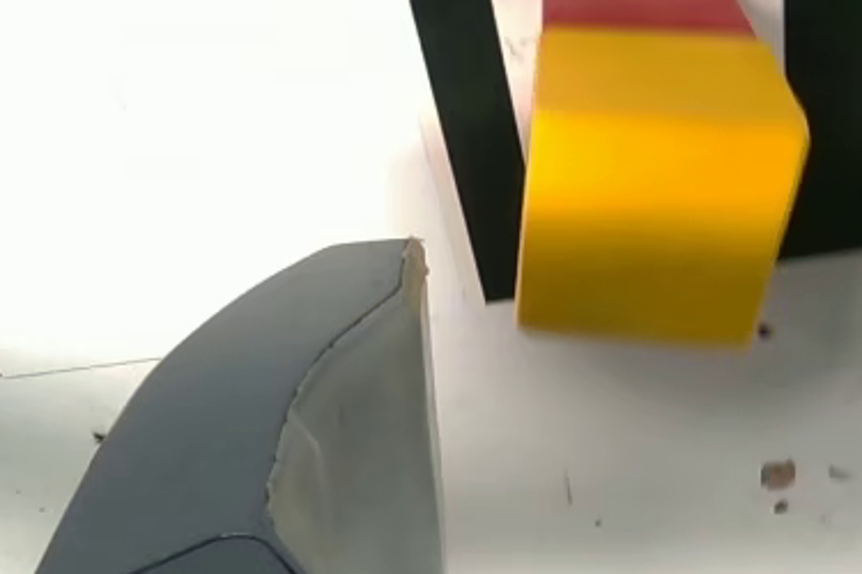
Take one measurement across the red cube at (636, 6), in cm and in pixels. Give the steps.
Physical size ≈ 4.2 cm
Opposite edges: (543, 3), (745, 11)
Size in the image = √((745 − 543)² + (11 − 3)²) = 202 px
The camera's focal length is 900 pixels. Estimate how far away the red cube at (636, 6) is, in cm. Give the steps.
Distance = focal length × physical size / size in the image = 900 × 4.2 / 202 = 18.7 cm
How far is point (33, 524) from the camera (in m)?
0.335
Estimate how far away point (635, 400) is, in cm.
26.3
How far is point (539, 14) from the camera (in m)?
0.201
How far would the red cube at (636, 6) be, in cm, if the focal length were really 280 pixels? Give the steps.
Distance = focal length × physical size / size in the image = 280 × 4.2 / 202 = 5.8 cm
